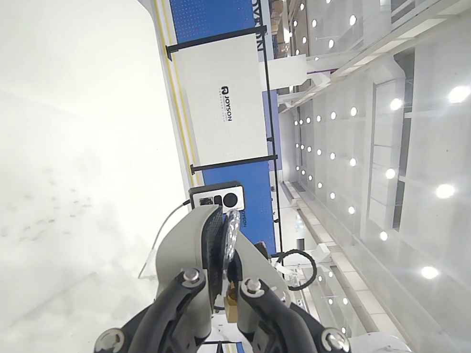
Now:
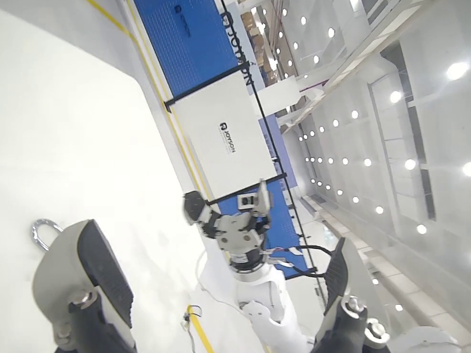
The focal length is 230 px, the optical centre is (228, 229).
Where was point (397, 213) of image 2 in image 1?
[366, 216]
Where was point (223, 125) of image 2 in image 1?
[225, 89]
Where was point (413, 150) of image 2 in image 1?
[397, 160]
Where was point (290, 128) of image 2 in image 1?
[288, 108]
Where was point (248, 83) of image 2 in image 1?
[260, 49]
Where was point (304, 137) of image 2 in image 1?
[299, 122]
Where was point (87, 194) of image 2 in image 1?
[81, 143]
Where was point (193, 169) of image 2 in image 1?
[183, 127]
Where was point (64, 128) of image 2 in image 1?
[66, 56]
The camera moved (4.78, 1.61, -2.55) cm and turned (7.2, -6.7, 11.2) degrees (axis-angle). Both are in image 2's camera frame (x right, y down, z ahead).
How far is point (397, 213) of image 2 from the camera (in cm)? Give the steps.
Match in image 1: (366, 216)
Lens distortion: too large to triangulate
Depth by eye ≈ 528.1 cm
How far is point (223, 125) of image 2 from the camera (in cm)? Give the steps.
Match in image 1: (225, 89)
Lens distortion: small
Corrected for the turn = (225, 89) rotated by (-7.2, 6.7, -11.2) degrees = (228, 126)
Disparity in x = 228 - 223 = 5 px, too small to triangulate
Depth by eye ≈ 278.6 cm
